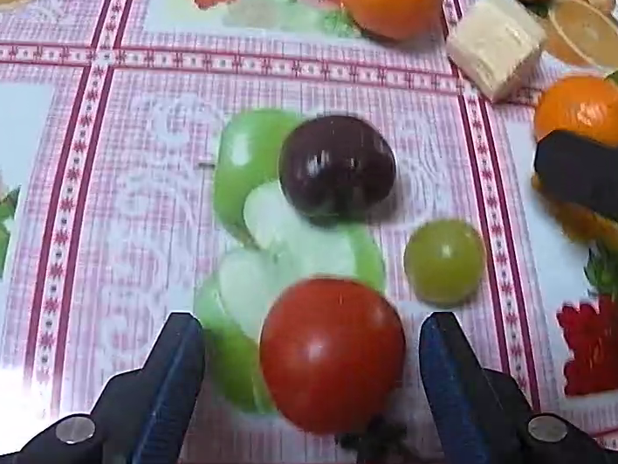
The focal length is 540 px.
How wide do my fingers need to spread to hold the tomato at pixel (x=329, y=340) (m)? 0.031 m
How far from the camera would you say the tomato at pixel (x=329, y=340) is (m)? 0.104 m
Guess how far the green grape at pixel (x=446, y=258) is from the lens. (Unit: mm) 127 mm
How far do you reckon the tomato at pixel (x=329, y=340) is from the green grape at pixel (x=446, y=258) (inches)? 1.6 in
